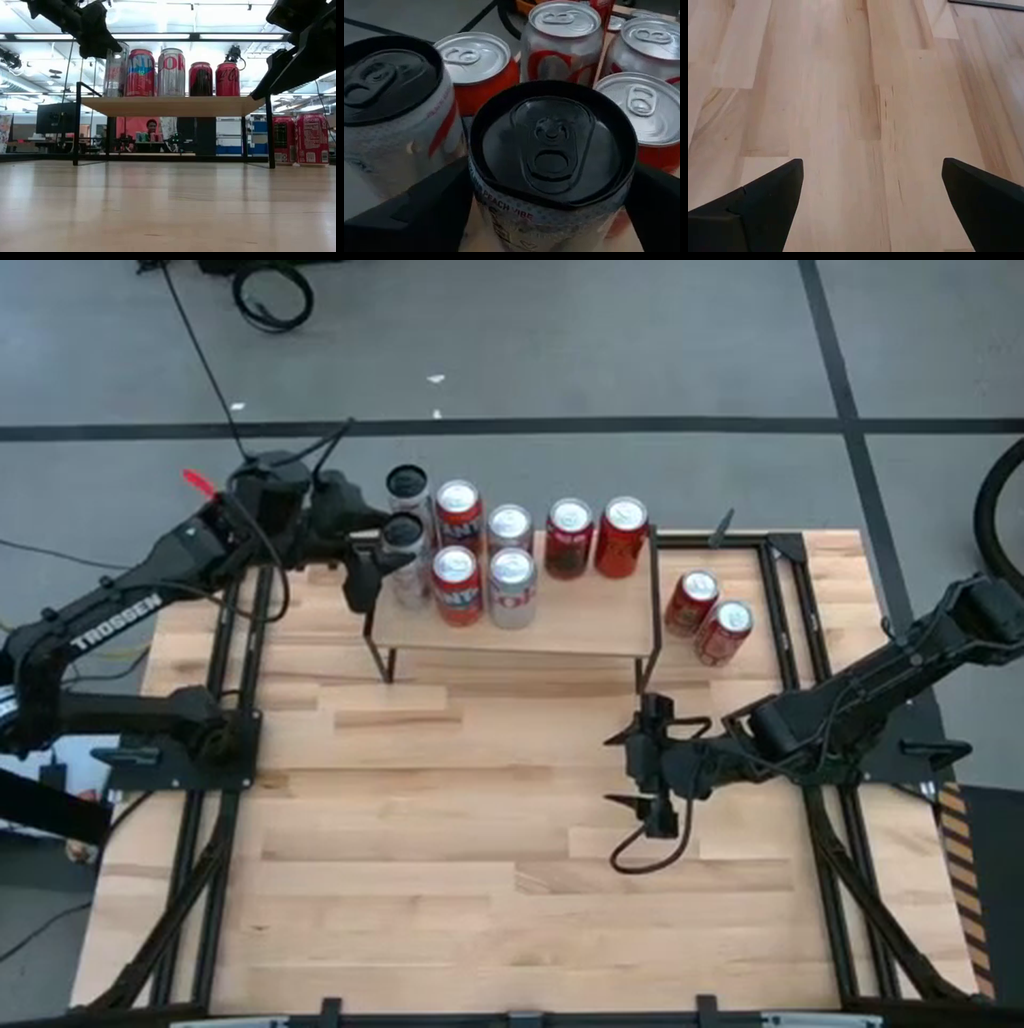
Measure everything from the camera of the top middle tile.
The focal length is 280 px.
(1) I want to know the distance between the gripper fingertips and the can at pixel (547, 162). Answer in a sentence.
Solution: It measures 2.6 centimetres.
